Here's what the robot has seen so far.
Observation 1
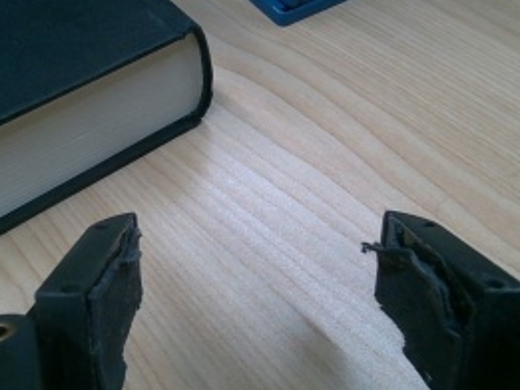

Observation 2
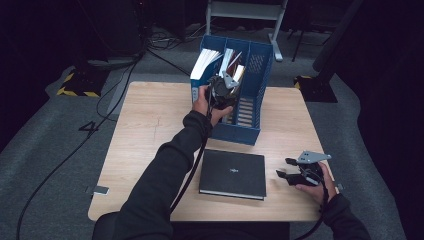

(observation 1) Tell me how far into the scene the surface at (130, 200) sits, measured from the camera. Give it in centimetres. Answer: 14.0 cm.
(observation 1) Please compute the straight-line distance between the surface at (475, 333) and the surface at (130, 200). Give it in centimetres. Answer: 10.6 cm.
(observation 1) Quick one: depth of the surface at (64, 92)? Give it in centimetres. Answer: 11.1 cm.
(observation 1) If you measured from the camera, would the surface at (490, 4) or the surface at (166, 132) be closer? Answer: The surface at (166, 132).
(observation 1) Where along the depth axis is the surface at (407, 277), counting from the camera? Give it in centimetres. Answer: 8.5 cm.
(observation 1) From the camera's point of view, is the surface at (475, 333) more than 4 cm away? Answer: Yes.
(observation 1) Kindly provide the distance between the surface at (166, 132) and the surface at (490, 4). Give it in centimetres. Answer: 17.4 cm.
